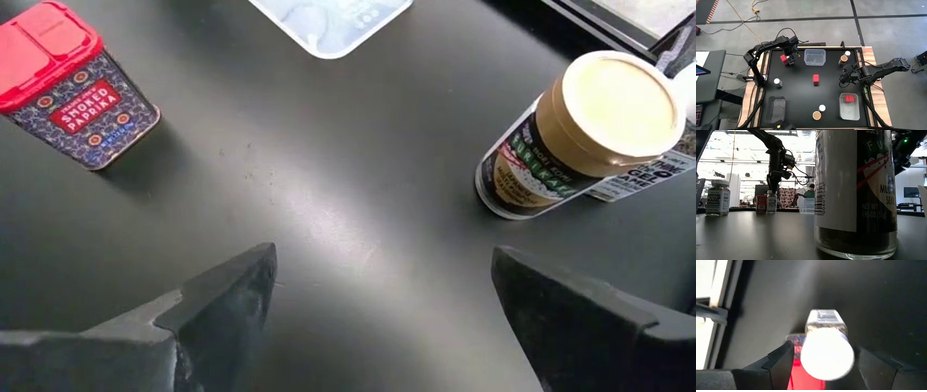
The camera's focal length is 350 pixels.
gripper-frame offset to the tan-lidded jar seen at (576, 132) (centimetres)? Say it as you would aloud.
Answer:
Right: nine centimetres, up: three centimetres, forward: seven centimetres
